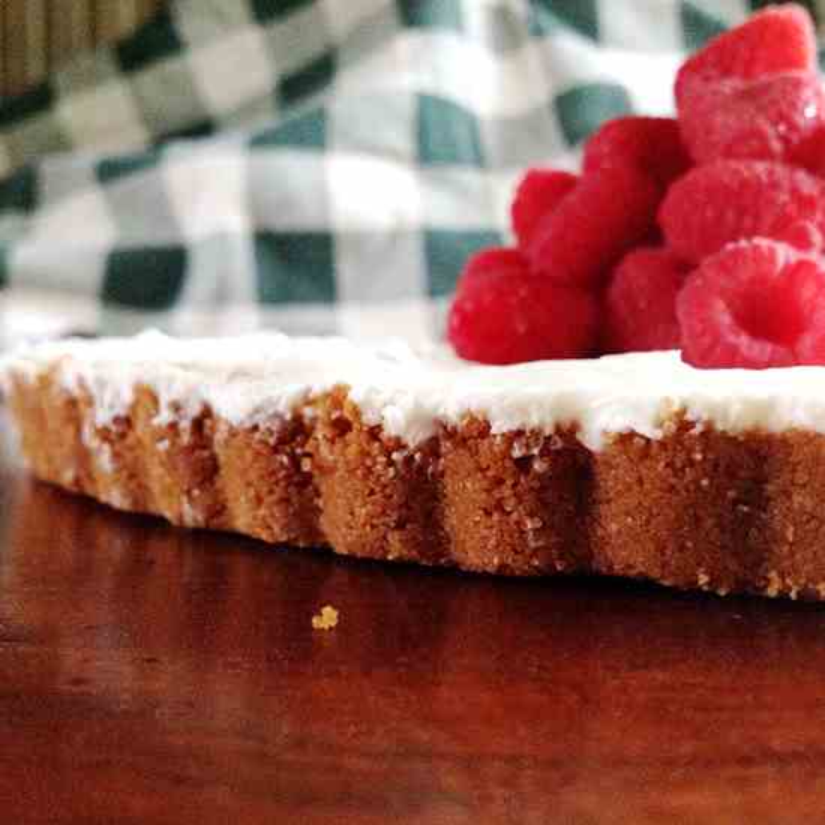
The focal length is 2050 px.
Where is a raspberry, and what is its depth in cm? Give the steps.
Location: (521, 318)
Edges: (450, 315), (597, 323)
Size in pixels = sqrt((597 - 450)**2 + (323 - 315)**2) = 147 px
Real size ~ 2.1 cm
Depth = focal length * real size / size in pixels = 2050 * 2.1 / 147 = 29.3 cm
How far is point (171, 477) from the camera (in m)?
0.285
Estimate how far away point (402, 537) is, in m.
0.264
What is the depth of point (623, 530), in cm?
25.2
